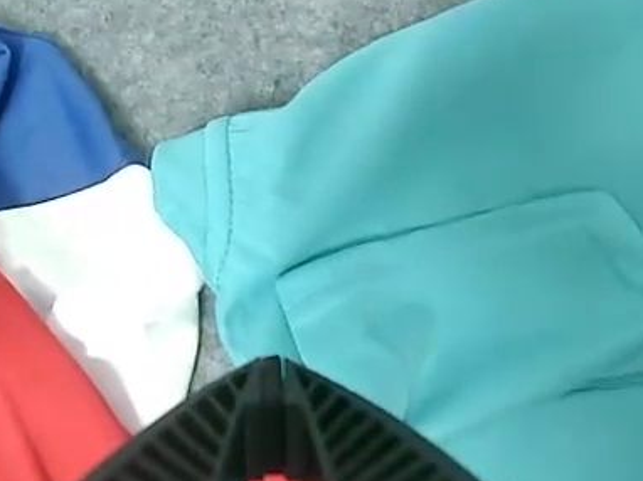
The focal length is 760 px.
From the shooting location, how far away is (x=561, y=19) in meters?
0.255

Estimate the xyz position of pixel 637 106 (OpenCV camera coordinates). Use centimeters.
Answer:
(10.6, -4.5, 25.5)

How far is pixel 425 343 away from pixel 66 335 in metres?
0.116

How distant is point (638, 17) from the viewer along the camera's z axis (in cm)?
25.6

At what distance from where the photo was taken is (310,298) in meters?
0.243

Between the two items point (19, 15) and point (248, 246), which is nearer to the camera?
point (248, 246)

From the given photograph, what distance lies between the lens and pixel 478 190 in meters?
0.258

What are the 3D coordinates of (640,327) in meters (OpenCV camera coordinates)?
(0.103, 0.028, 0.246)

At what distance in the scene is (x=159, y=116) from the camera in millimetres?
289

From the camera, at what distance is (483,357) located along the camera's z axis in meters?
0.244

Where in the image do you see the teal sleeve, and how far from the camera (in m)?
[298, 231], 0.242 m

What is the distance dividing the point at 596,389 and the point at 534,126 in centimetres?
8.9

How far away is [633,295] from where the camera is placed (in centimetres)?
24.8

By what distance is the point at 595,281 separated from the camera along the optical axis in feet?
0.821

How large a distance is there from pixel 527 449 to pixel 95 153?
0.182 metres

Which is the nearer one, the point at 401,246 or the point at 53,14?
the point at 401,246

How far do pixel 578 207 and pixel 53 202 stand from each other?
0.182 m
